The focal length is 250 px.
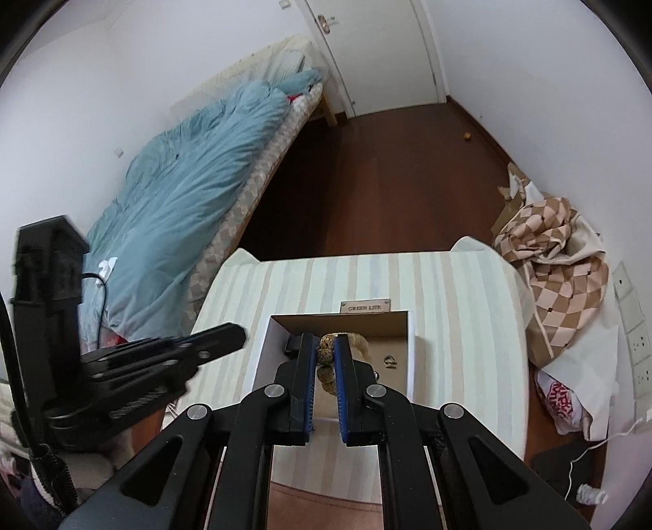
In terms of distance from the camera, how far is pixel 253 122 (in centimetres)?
83.4

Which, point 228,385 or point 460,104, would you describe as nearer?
point 228,385

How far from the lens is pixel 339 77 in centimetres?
163.3

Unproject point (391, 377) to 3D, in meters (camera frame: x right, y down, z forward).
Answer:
(0.083, 0.124, 0.285)

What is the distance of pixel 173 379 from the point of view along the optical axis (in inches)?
4.04

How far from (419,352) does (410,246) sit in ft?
2.391

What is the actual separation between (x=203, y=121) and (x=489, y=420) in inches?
81.32

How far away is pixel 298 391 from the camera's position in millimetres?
81

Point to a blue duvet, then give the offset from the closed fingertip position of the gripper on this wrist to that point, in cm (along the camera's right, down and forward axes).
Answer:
(192, 204), offset (-34.0, -22.3, 43.3)

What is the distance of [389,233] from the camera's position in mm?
1027

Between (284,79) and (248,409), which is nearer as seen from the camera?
(248,409)

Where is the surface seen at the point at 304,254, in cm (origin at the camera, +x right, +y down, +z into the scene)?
(-9.1, -10.2, 112.9)

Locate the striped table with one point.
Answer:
[461,310]

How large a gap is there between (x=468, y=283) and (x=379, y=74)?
6.997 feet

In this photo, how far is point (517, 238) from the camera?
0.510m

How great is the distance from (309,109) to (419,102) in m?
1.180

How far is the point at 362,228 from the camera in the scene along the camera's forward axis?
1097 millimetres

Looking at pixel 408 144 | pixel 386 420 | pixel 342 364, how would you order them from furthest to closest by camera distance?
pixel 408 144 → pixel 342 364 → pixel 386 420

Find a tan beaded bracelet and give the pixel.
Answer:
(326, 357)

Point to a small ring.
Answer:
(390, 361)

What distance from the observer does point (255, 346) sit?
38.6 centimetres

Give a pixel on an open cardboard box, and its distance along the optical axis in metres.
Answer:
(401, 326), 0.286 metres
